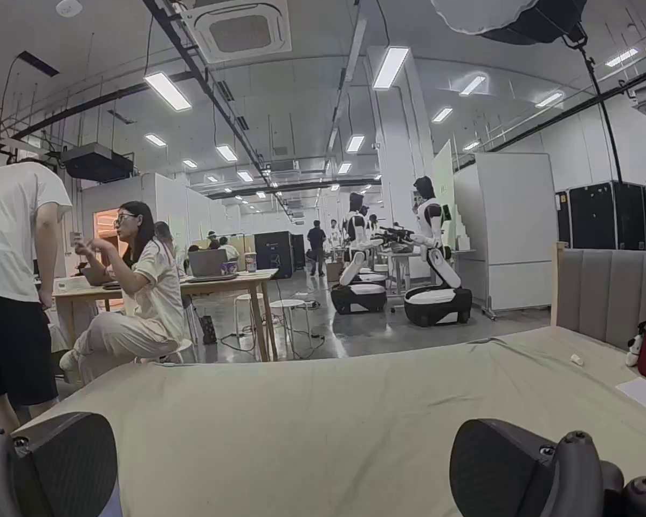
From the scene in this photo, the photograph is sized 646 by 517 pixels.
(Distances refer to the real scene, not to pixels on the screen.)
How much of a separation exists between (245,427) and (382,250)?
3.495 meters

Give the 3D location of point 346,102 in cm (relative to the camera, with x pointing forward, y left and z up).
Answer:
(678.2, -63.4, 371.2)

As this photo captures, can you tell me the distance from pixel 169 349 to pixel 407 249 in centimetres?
314.6

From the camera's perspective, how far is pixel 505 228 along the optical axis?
2985mm

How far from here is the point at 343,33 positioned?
186.42 inches

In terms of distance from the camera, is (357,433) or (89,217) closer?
(357,433)

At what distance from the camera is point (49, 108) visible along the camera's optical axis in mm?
4359

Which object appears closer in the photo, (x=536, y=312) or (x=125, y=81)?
(x=536, y=312)

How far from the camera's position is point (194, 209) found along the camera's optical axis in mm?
7472

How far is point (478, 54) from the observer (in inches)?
209.31

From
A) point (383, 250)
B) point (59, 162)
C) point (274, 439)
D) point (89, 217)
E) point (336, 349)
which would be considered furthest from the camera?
point (89, 217)

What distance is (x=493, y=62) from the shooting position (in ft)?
18.380

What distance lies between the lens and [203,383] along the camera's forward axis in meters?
0.929

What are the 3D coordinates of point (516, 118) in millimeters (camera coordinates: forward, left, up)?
(6859, -5363, 3790)

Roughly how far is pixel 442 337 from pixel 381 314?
3.825 ft

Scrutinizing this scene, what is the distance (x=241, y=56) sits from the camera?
3030 mm

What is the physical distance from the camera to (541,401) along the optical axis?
0.623 m

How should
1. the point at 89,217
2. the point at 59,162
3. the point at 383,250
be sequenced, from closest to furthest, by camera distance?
the point at 383,250, the point at 59,162, the point at 89,217

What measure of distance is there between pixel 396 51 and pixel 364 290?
3.160 metres

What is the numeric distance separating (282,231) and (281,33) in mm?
5589

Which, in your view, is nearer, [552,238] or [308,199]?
[552,238]

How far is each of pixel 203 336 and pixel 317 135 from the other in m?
6.850

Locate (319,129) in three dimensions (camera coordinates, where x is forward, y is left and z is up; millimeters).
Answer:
(8025, 34, 3559)
